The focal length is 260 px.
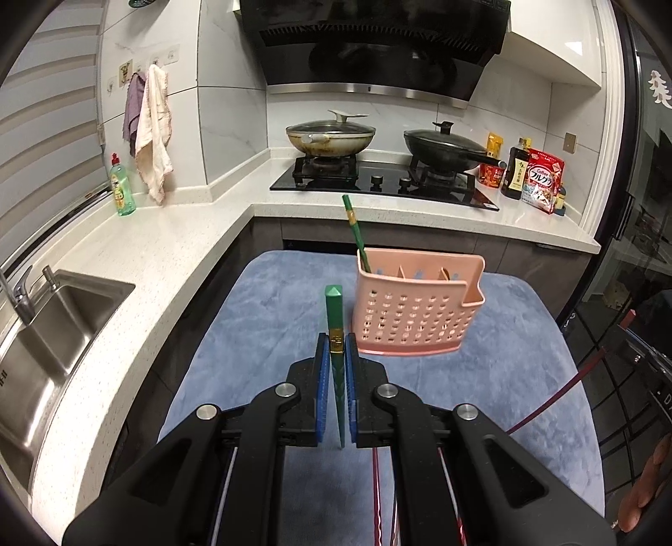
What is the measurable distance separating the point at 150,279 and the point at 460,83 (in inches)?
48.34

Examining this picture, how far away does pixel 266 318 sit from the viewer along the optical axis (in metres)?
0.421

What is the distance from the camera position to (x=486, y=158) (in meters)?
0.573

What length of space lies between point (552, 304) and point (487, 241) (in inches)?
21.64

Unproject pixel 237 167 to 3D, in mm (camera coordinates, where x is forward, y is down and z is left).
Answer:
(825, -376, 356)

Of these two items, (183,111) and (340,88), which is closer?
(183,111)

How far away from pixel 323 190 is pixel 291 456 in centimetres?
69.1

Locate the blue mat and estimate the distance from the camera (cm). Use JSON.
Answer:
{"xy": [261, 319], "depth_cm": 41.7}

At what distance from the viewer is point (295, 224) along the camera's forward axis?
719 millimetres

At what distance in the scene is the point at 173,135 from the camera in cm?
56.1

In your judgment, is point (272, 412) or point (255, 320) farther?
point (255, 320)

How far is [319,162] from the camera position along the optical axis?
0.885 meters

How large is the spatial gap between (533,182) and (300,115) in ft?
3.521

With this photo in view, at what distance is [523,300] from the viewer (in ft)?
1.561

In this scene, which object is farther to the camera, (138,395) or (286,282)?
(286,282)

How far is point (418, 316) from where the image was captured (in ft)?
1.068

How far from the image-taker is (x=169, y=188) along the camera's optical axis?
66.1 cm

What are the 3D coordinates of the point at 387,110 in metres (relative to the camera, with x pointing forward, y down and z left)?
(0.981, -0.729, -0.225)
